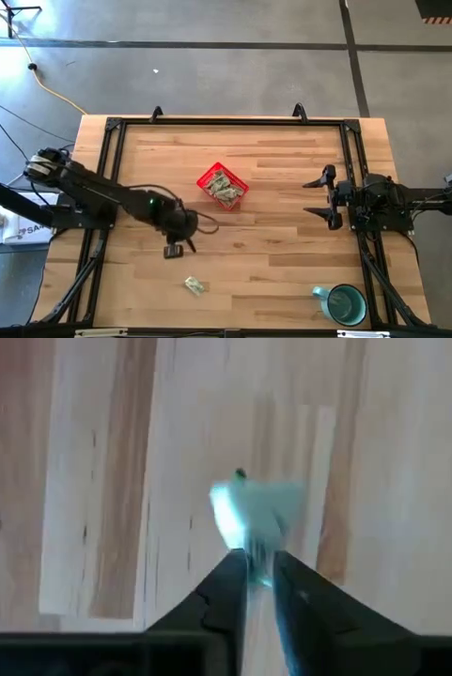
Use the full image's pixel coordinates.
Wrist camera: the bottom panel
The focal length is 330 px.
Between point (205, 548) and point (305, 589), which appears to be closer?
point (305, 589)

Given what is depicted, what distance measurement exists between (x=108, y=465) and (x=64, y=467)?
0.020 meters

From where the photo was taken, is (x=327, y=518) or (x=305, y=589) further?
(x=327, y=518)

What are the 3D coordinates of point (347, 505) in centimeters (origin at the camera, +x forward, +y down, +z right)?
(16.4, 0.0, 6.0)

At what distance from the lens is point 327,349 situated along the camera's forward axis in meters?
0.157

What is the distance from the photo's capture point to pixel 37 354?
0.481 ft

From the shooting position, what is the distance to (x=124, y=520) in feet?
0.512

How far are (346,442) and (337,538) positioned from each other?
48 millimetres

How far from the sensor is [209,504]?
0.159 metres

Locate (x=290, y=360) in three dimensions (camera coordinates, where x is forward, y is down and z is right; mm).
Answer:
(156, -68, 30)

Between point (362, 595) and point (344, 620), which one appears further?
point (362, 595)

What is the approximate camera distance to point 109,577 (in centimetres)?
15.8

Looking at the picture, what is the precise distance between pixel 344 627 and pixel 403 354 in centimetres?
15.2

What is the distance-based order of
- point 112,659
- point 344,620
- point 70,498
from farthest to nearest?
point 70,498, point 344,620, point 112,659

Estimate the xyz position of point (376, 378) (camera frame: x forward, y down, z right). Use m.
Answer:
(0.160, -0.062, 0.073)

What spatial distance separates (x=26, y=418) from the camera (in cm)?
14.8

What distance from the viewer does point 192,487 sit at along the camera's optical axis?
15.7cm

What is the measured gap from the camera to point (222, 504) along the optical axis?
155mm

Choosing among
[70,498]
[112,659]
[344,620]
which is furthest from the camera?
[70,498]

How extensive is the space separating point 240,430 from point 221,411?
12mm

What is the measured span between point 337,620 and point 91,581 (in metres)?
0.128

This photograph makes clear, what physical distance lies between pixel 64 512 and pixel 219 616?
0.117m

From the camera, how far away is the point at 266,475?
15.9 cm
